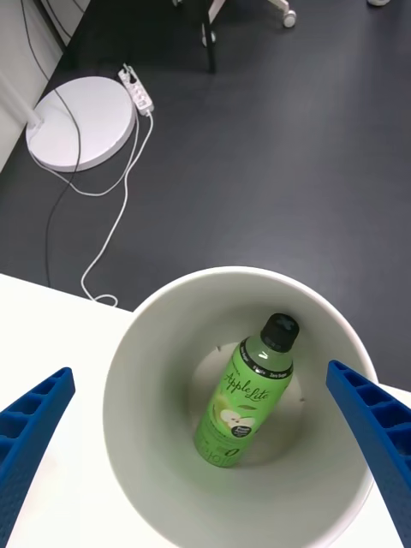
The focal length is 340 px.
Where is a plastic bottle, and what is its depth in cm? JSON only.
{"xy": [242, 392], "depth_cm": 32.4}
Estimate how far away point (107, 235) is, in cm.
141.3
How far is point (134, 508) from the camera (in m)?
0.23
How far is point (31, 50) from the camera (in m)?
1.65
